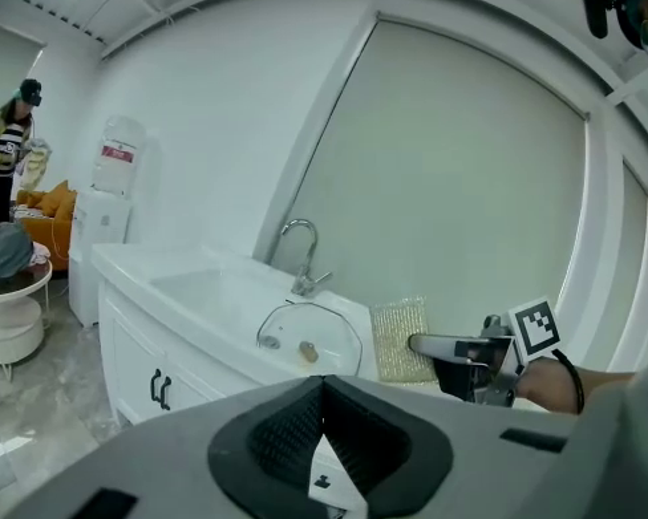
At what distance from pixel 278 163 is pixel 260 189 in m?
0.130

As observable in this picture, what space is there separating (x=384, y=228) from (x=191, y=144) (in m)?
1.104

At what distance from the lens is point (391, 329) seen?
0.275m

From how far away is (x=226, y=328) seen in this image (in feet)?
1.833

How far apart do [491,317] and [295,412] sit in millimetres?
304

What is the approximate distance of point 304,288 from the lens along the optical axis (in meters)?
0.691

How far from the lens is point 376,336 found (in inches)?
11.11

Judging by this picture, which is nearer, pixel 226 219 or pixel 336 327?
pixel 336 327

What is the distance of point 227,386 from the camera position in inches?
12.40

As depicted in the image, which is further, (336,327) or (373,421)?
(336,327)

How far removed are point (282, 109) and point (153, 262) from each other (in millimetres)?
828

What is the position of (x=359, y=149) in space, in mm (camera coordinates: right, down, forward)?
(170, -533, 910)

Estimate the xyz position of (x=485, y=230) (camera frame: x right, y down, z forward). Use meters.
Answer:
(0.731, -0.147, 0.779)

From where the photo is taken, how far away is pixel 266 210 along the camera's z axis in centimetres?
81.6

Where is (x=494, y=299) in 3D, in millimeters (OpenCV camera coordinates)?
(785, 166, 754)

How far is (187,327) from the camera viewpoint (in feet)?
1.024

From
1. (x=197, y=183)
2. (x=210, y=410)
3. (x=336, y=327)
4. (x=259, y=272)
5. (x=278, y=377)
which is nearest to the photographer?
(x=210, y=410)

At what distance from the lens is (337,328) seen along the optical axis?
0.655 meters

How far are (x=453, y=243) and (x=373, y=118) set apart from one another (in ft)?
2.350

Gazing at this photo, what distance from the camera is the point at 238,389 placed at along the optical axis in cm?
31.0

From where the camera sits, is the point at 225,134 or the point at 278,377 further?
the point at 225,134

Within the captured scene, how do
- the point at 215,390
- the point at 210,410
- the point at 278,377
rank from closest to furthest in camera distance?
the point at 210,410 < the point at 278,377 < the point at 215,390

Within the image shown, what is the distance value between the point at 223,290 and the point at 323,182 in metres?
0.653
